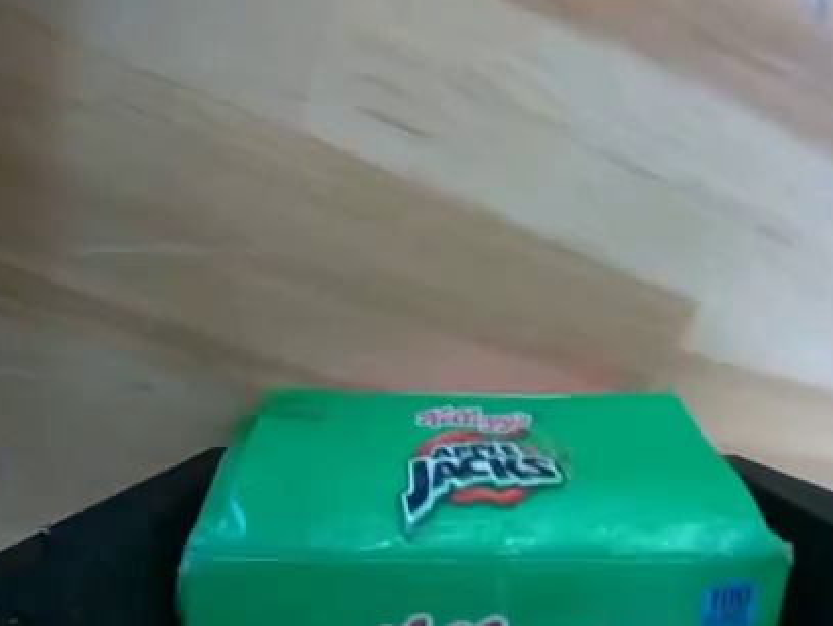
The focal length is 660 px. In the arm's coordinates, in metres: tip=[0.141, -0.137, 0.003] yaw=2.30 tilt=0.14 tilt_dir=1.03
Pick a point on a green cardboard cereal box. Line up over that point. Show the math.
Green cardboard cereal box: pixel (474, 559)
Spot straight below the gripper: (475, 478)
Error right in the picture ≈ -0.003 m
Error up in the picture ≈ 0.011 m, after correcting for the viewing angle (in raw pixels, the point is below the landing spot)
Picture right, in the arm's axes = (cos(yaw), sin(yaw)) = (cos(2.30), sin(2.30)) = (-0.666, 0.746)
Picture up, in the arm's axes = (-sin(yaw), cos(yaw)) = (-0.746, -0.666)
Move = error right · picture right + error up · picture up = -0.003 · (-0.666, 0.746) + 0.011 · (-0.746, -0.666) = (-0.006, -0.010) m
New position = tip + move = (0.141, -0.137) + (-0.006, -0.010) = (0.135, -0.147) m
Distance to move = √((-0.006)² + (-0.010)²) = 0.012 m
Lined up before moving (within 0.02 m)? 0.012 < 0.02, so yes
